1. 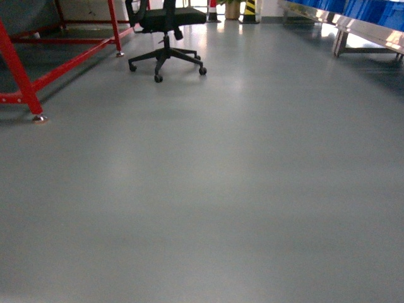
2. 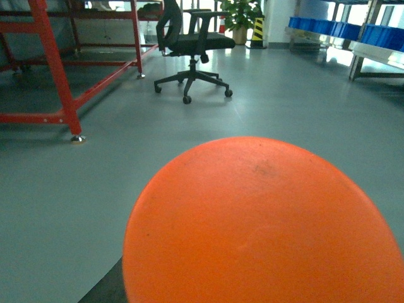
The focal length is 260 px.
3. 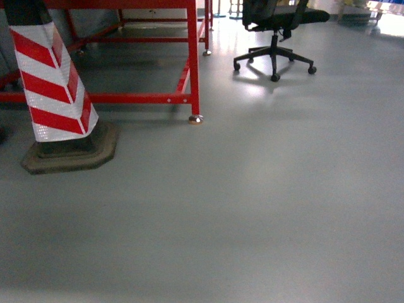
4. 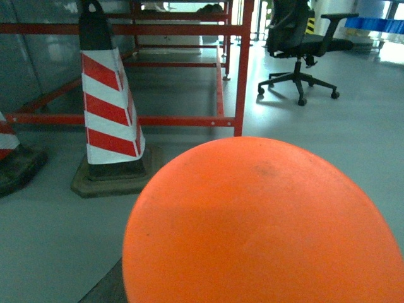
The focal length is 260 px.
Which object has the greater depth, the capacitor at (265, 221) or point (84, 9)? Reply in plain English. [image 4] Farther: point (84, 9)
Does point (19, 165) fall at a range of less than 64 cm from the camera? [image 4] No.
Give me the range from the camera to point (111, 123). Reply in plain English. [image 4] Looks like 96.0 cm.
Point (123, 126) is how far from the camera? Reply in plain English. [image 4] I'd estimate 97.3 cm.
